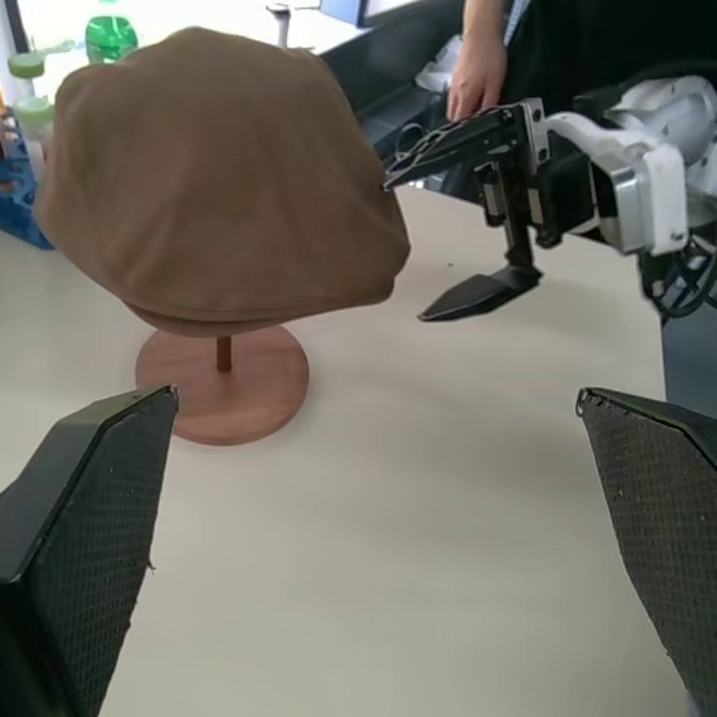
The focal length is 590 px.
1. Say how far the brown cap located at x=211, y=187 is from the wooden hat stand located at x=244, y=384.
20.3 centimeters
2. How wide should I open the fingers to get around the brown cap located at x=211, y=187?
18.4 centimeters
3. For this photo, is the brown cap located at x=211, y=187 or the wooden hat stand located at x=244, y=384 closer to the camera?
The brown cap
